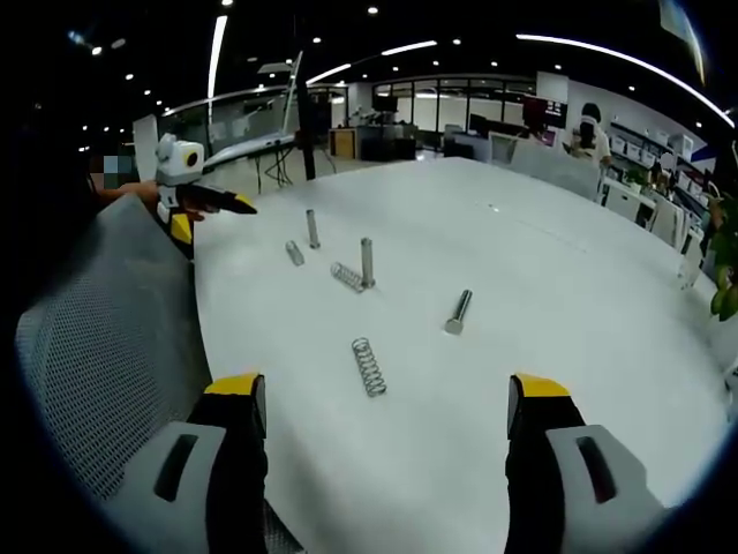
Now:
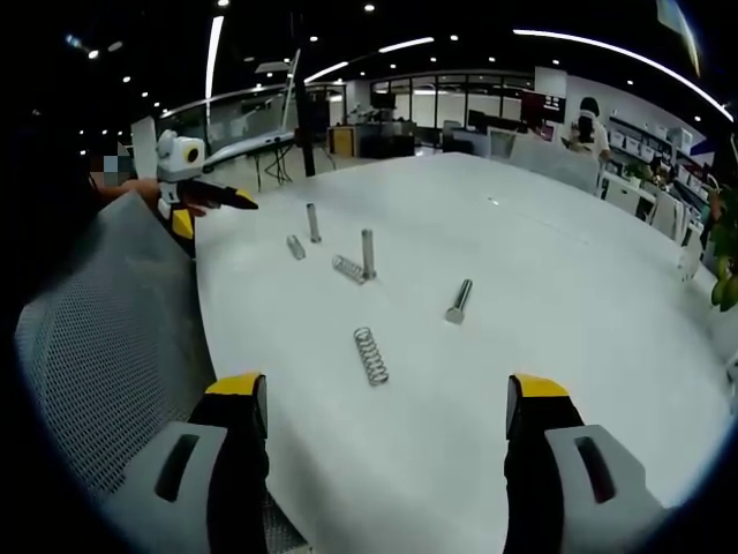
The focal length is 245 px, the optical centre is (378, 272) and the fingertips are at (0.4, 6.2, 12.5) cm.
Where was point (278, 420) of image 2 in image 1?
[277, 423]
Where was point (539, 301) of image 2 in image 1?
[538, 310]
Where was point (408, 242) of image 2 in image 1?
[408, 250]
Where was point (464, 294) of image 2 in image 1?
[463, 305]
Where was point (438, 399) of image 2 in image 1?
[436, 410]
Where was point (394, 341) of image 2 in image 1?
[394, 351]
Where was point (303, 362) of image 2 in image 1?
[301, 371]
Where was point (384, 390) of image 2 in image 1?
[382, 401]
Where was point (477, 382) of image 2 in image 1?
[476, 392]
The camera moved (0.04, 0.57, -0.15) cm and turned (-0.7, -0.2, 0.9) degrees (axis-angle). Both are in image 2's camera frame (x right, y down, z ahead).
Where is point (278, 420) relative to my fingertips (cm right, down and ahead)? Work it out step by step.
Match in image 1: (277, 423)
Lens distortion: too large to triangulate
Depth by eye ≈ 14.6 cm
Right of the camera ≈ -7.4 cm
Down from the camera ≈ 11.0 cm
From the fingertips = (right, down, depth) − fingertips = (-7.4, 11.0, 14.6) − (0.4, 6.2, 12.5) = (-7.8, 4.8, 2.1) cm
If I closed now, would that point be between the fingertips? no
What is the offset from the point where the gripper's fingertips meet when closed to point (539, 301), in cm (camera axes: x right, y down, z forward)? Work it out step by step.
Match in image 1: (538, 310)
Lens distortion: too large to triangulate
Depth by eye ≈ 23.6 cm
Right of the camera ≈ 18.4 cm
Down from the camera ≈ 3.4 cm
From the fingertips = (right, down, depth) − fingertips = (18.4, 3.4, 23.6) − (0.4, 6.2, 12.5) = (18.0, -2.8, 11.1) cm
If I closed now, would that point be between the fingertips? no
